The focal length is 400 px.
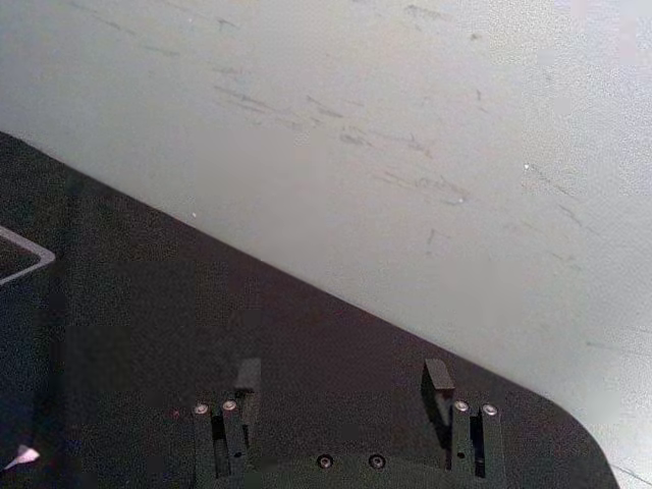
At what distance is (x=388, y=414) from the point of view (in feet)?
1.120

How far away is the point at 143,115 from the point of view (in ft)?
1.462

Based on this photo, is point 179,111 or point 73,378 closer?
point 73,378

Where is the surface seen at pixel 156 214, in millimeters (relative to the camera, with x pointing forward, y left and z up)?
(457, 191, 35)

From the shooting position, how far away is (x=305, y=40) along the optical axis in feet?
1.217

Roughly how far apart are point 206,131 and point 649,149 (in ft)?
1.346

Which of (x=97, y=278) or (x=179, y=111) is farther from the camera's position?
(x=179, y=111)

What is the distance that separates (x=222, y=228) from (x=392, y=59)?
25.8 centimetres

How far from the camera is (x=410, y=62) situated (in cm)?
35.3

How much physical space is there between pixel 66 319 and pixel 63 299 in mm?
23

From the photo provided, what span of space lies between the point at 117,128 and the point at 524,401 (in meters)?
0.539

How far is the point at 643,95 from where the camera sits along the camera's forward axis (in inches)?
12.36

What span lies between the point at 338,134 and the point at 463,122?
11.6 centimetres

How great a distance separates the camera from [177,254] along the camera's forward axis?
1.356ft

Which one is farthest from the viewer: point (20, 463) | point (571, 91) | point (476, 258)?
point (476, 258)

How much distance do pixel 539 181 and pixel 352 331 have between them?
225 millimetres

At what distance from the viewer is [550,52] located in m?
0.321

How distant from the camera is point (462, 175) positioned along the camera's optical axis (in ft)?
1.230

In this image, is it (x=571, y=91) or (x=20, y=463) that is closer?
(x=20, y=463)

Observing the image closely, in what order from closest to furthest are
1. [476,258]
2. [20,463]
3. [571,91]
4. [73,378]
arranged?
[20,463], [73,378], [571,91], [476,258]

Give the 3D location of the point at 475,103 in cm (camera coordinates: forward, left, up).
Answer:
(35.0, -13.3, 12.4)

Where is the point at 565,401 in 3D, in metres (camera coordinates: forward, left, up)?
(0.432, -0.264, -0.171)

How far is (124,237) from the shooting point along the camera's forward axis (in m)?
0.404
